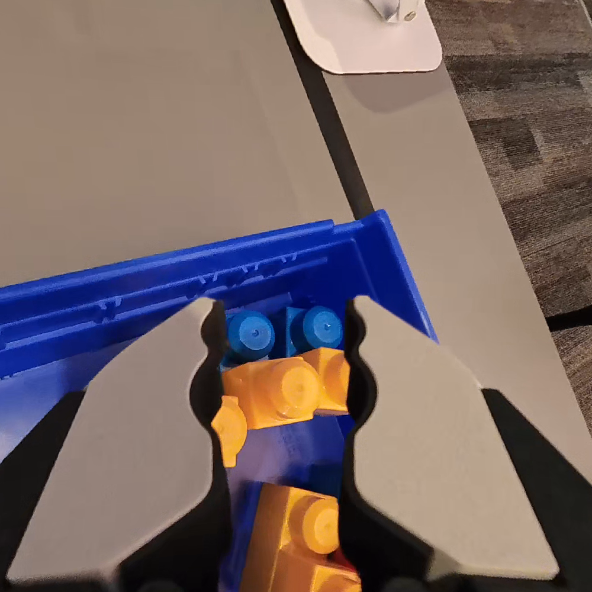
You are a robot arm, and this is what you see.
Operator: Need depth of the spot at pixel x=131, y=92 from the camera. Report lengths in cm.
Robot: 32.1
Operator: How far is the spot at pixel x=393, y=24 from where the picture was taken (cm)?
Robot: 46.1
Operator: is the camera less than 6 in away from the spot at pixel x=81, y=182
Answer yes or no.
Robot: No
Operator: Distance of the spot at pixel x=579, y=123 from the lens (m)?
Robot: 2.082
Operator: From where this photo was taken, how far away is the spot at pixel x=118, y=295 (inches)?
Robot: 8.0
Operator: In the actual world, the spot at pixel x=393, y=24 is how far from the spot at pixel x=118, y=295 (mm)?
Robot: 394
